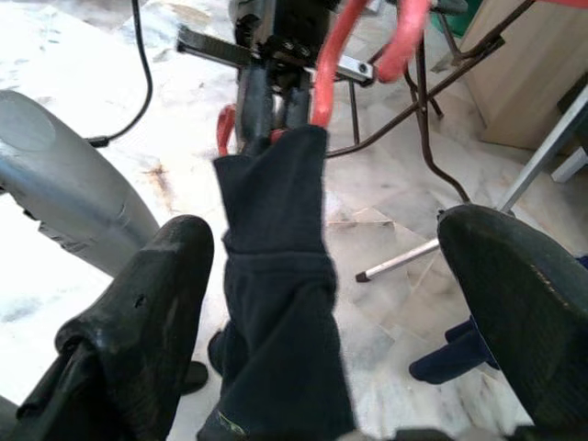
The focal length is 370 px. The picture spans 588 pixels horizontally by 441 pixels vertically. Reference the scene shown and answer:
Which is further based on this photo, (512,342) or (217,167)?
(217,167)

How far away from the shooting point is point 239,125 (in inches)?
8.11

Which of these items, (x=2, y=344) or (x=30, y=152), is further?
(x=2, y=344)

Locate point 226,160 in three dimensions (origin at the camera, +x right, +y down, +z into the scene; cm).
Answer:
(-3.4, -2.9, 18.7)

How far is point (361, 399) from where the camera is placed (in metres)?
0.865

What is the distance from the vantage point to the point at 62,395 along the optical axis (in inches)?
2.29

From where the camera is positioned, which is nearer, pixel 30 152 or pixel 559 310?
pixel 559 310

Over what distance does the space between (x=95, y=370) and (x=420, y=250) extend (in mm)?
954

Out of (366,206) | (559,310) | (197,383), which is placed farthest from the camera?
(366,206)

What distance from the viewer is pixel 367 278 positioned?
1.015 meters

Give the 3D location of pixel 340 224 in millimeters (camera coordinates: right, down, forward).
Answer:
(140, 23, 1124)

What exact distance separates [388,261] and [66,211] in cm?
82.3

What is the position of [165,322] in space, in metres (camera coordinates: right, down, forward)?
(-0.024, 0.020, 0.068)

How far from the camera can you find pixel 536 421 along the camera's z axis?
0.071 metres

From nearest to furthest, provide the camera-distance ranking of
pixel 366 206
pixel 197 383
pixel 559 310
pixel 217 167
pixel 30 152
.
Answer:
1. pixel 559 310
2. pixel 217 167
3. pixel 30 152
4. pixel 197 383
5. pixel 366 206

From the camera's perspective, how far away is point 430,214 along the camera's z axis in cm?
120.8

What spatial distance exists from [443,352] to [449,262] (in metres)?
0.837

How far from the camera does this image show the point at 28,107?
0.284m

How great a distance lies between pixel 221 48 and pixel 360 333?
2.853ft

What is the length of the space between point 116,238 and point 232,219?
23.2cm

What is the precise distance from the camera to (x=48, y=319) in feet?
2.798

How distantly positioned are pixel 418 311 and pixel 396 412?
0.266 m

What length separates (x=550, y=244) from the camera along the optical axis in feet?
0.249
